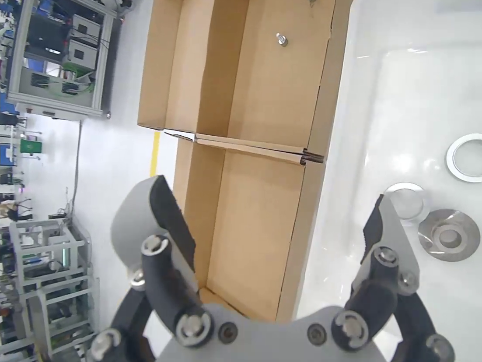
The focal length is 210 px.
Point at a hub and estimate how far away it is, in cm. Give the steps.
Pixel: (450, 236)
Edges: (448, 209), (448, 261)
Span in pixels = 261 - 209 = 52 px
True span ≈ 5.5 cm
Distance = focal length × true span / span in pixels = 210 × 5.5 / 52 = 22.2 cm
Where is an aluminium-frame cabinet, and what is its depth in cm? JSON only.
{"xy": [61, 41], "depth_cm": 224.8}
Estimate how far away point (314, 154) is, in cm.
26.1
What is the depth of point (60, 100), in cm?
208.0
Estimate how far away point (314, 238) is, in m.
0.31
